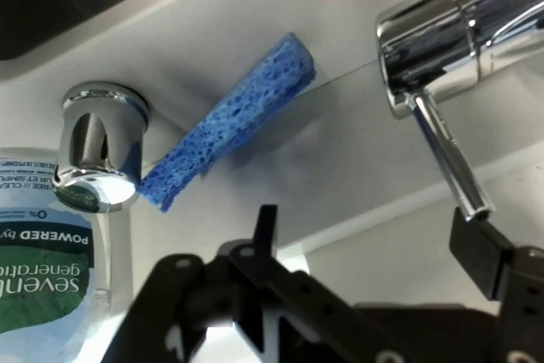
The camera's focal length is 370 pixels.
### If someone named the wrong side of the blue sponge for the soap bottle at (41, 257) from the camera's view, which side would a correction say: right or left?
left

### Taking image rows numbered from the bottom, is the row of the soap bottle at (41, 257) minus the row of the blue sponge positive or negative?
negative

### If sunlight bounced off a mirror at the soap bottle at (41, 257) and landed on the blue sponge, which way in the frame would the reflected light travel, left or right?
right

